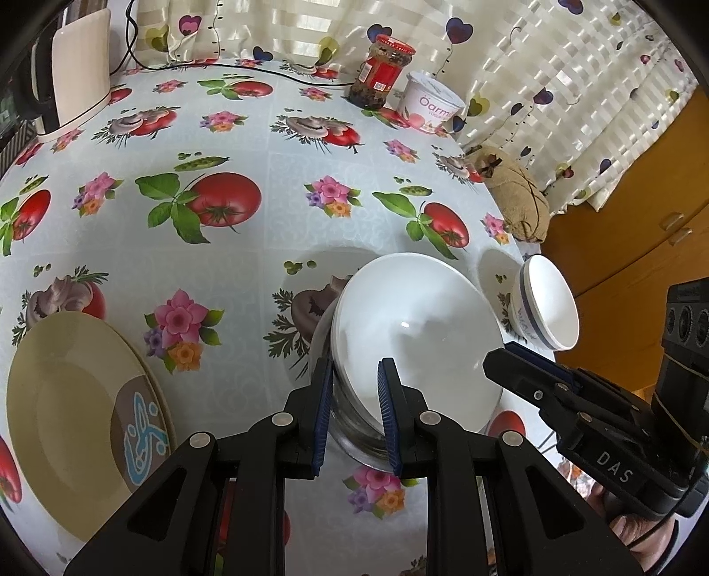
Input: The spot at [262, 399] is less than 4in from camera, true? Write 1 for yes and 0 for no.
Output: 0
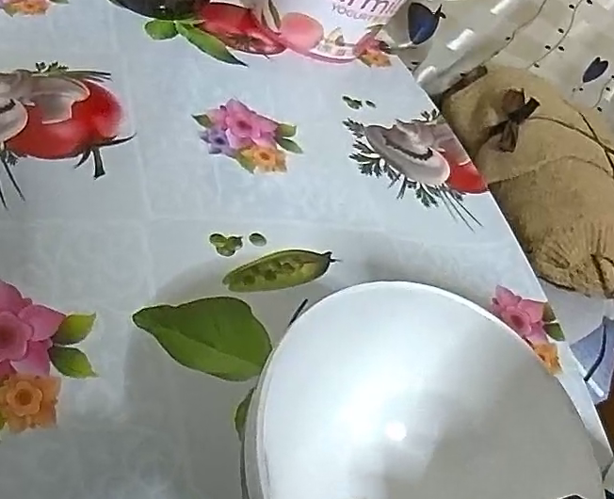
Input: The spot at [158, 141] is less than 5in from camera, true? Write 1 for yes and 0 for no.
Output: 0
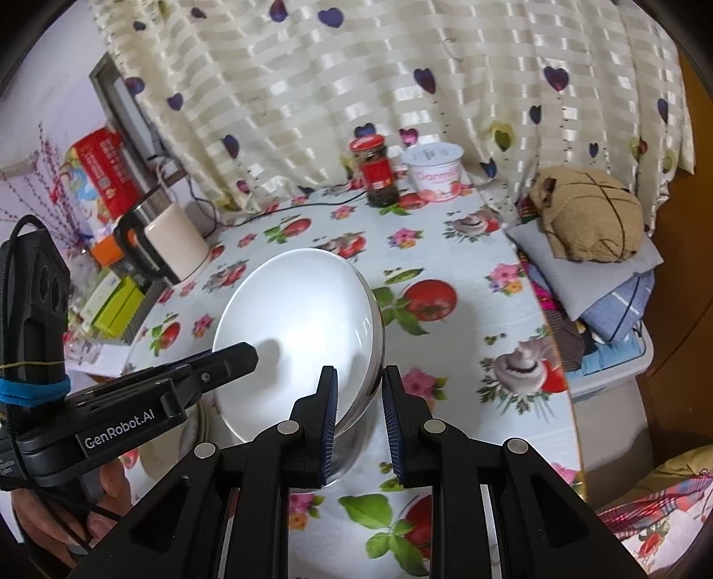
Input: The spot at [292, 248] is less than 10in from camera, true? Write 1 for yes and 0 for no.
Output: 0
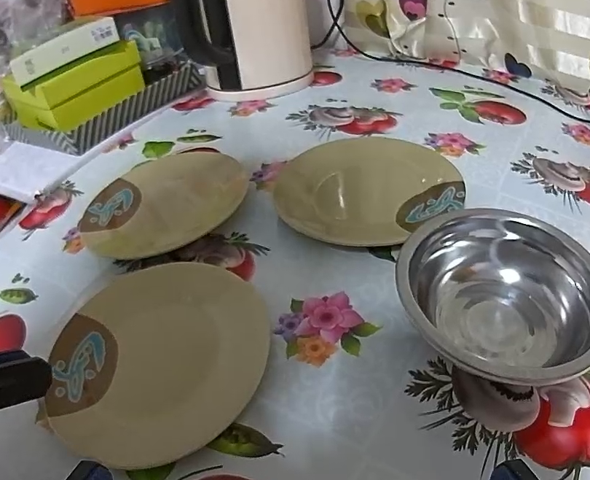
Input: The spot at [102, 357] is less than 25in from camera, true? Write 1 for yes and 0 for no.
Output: 1
